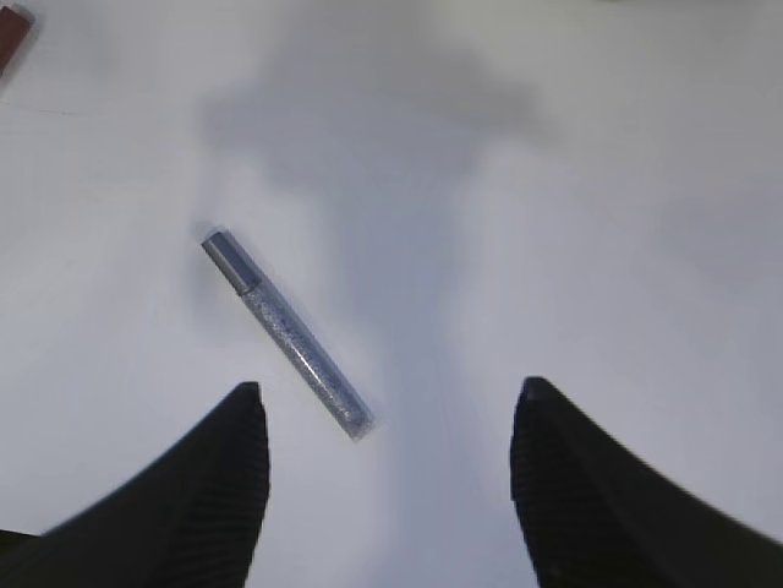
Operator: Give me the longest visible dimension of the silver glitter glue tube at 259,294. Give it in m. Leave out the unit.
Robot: 0.130
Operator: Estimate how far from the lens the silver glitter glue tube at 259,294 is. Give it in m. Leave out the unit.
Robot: 0.301
